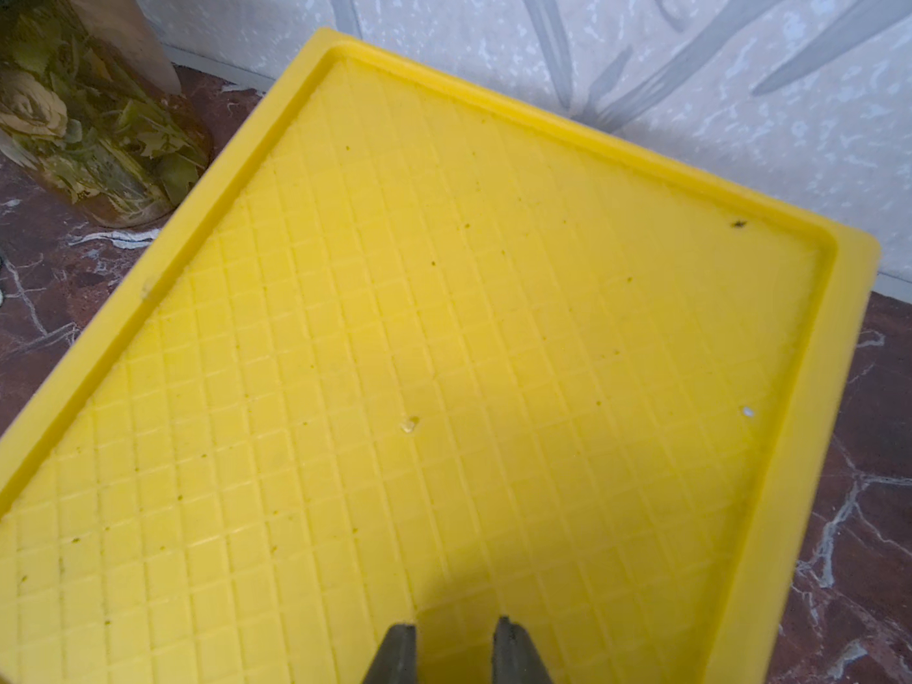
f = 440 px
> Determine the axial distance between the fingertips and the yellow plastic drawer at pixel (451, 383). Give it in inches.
I'd say 1.8 in.
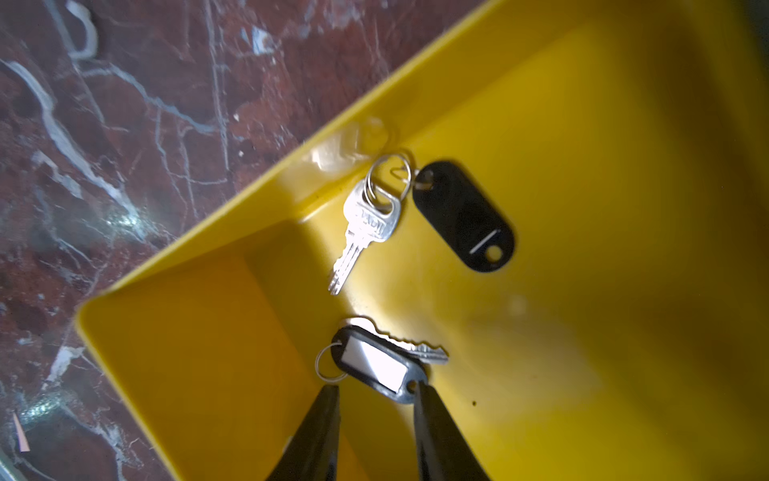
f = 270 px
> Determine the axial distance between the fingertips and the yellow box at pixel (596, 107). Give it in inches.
I'd say 1.8 in.
